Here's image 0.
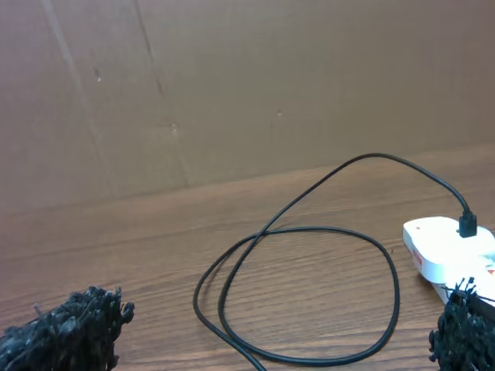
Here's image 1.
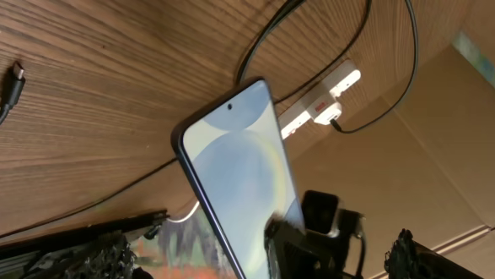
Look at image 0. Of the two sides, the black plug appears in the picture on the right.
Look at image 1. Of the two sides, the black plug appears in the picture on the left.
